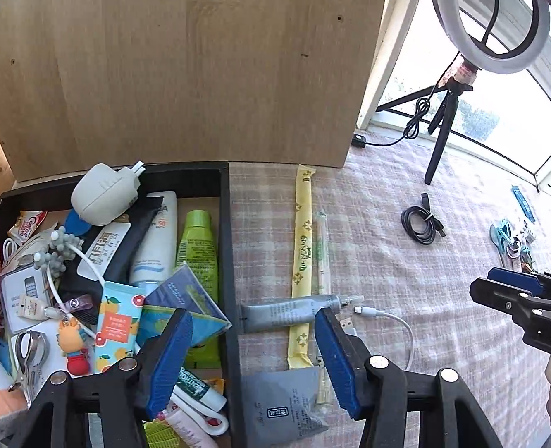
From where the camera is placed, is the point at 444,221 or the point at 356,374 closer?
the point at 356,374

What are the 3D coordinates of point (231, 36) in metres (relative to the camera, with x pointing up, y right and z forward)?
(0.200, -0.041, 0.213)

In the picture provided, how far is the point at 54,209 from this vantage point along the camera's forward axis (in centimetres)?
24.9

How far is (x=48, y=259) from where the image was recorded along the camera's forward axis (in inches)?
6.27

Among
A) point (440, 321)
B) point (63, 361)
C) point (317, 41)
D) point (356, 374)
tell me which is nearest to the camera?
point (356, 374)

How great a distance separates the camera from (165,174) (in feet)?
0.83

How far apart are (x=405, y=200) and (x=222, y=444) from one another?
1.262ft

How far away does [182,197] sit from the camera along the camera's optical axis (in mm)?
283

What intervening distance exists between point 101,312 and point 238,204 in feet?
0.63

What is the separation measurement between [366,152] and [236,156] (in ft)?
0.70

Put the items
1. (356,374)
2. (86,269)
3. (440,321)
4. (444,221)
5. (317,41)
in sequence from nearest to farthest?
(356,374) < (86,269) < (317,41) < (440,321) < (444,221)

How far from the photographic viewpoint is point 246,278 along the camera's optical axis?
0.25 m

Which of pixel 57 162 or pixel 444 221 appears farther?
pixel 444 221

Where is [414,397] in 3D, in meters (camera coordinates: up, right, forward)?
(-0.055, 0.048, 0.060)

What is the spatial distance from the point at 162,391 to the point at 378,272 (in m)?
0.27

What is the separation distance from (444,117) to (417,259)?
236 mm

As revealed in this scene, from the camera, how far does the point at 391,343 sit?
233mm

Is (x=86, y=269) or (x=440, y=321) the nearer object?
(x=86, y=269)

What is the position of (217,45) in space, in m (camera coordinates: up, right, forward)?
(0.193, -0.057, 0.218)

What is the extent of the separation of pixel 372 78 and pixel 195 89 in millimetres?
280

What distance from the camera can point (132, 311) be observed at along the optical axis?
169 mm

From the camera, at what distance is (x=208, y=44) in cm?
21.5

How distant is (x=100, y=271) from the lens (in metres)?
0.18
